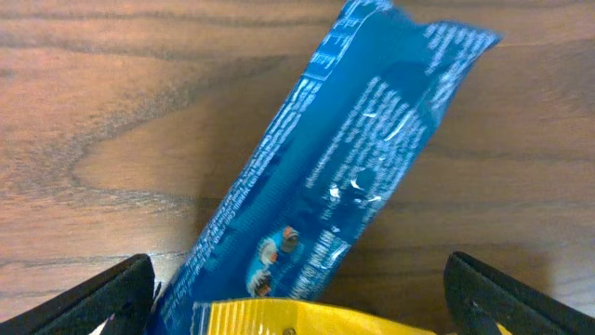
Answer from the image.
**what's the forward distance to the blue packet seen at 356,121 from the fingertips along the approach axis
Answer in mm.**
11mm in the pointing direction.

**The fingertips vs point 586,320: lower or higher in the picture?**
The fingertips are higher in the picture.

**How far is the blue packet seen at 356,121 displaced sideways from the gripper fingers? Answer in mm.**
It comes to 18mm right.

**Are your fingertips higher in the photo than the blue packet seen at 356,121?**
No.

